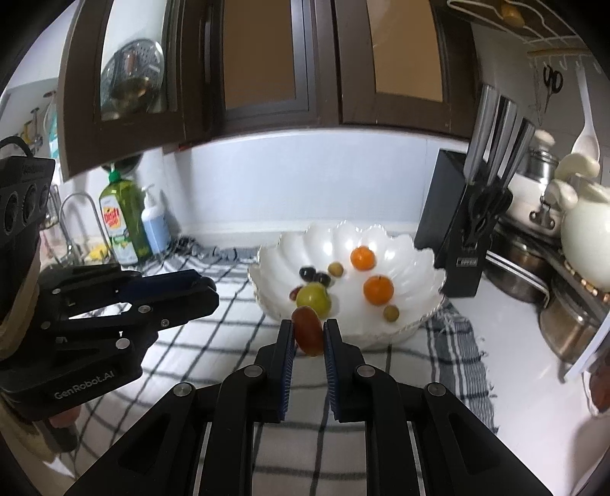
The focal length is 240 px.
How far away from the viewer does the checked cloth @ (198, 343) sit? About 29.3 cm from the camera.
Tell me the distance from the viewpoint to the green soap bottle @ (121, 223). The depth is 42.0 cm.
Tell me the distance between the camera and the black knife block @ (457, 228). Somewhere near 29.6 cm.
Compute the depth of point (378, 404) in camera coordinates. The depth is 6.1 cm.
Of the little red oval fruit @ (307, 330) and point (167, 217), which one is farther from the camera? Point (167, 217) is the more distant one.
distance camera the blue pump bottle @ (154, 228) Estimated at 46.9 cm.
What's the distance to point (413, 113) from the camera position? 41.2 cm from the camera.
